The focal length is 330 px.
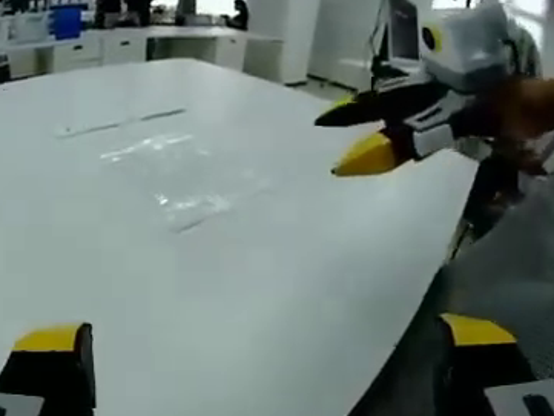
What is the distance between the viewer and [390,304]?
299mm

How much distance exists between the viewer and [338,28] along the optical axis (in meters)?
4.624

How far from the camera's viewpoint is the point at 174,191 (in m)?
0.408

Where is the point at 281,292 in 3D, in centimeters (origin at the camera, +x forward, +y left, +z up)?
(29.6, -0.5, -7.9)

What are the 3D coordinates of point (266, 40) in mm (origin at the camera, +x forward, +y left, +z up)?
(3916, 123, 2210)

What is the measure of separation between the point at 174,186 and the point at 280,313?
23.2 cm

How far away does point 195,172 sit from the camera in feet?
1.494

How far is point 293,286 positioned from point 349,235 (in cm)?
11.6

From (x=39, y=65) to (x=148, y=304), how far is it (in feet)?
10.205

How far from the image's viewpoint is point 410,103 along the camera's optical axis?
0.920 ft

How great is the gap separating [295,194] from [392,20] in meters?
0.745

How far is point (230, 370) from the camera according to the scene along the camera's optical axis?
0.219 metres

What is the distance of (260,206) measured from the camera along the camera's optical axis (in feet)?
1.351

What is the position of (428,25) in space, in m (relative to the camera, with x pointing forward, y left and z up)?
(0.223, -0.132, 0.150)

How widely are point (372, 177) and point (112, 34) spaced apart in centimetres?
266.4

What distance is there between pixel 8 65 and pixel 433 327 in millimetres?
4661

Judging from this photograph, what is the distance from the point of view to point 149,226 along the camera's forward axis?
13.38 inches

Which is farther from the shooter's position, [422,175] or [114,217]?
[422,175]

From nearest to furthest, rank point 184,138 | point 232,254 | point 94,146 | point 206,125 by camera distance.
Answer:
point 232,254, point 94,146, point 184,138, point 206,125

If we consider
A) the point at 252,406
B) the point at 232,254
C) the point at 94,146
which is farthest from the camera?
the point at 94,146

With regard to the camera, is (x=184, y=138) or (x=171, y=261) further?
(x=184, y=138)

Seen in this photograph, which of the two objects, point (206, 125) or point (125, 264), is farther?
point (206, 125)

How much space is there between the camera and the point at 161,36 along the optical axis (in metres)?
2.504
